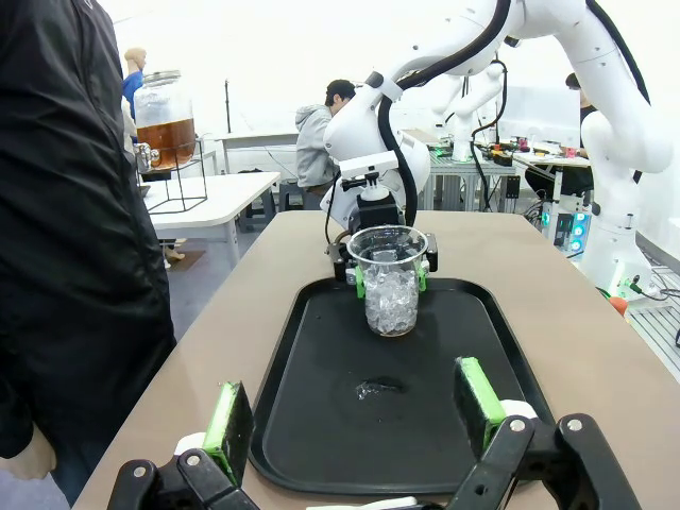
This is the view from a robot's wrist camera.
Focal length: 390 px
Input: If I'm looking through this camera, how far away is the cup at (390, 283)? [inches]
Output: The camera is 15.9 in from the cup at (390, 283).
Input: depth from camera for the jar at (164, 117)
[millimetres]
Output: Somewhere near 856 mm.
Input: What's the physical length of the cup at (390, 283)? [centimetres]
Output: 13.0 cm.
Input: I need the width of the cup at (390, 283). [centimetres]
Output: Approximately 8.4 cm.
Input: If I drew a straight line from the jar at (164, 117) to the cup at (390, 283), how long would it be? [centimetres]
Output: About 77.6 cm, straight-line.
